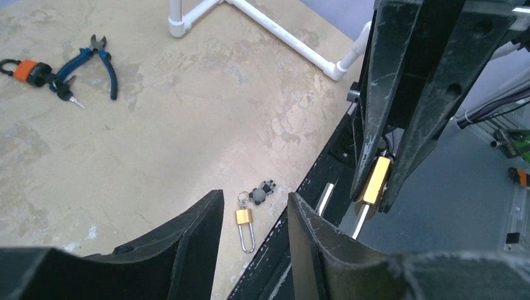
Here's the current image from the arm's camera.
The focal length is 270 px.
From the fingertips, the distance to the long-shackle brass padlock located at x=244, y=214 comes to 38 centimetres.
